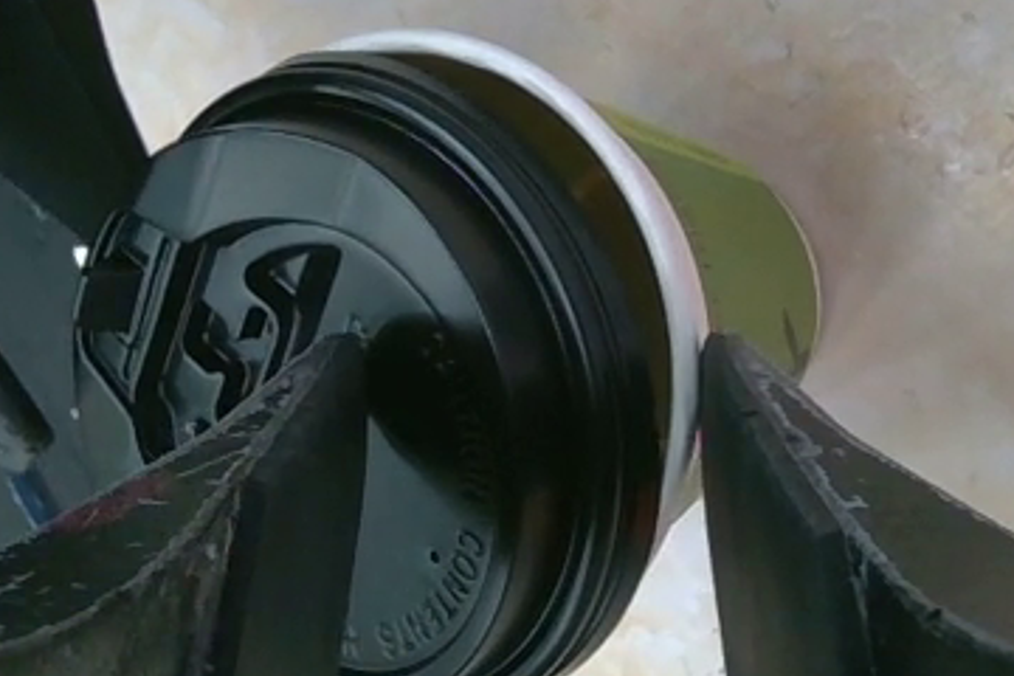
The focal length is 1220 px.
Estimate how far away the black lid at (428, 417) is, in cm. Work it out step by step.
True size ≈ 8.3 cm
Edges: (198, 119), (598, 636)
Size in the image = √((598 − 198)² + (636 − 119)²) = 654 px
Distance from the camera = focal length × true size / size in the image = 1220 × 8.3 / 654 = 15.5 cm
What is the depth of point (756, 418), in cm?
11.5
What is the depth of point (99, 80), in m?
0.186
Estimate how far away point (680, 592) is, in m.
0.264
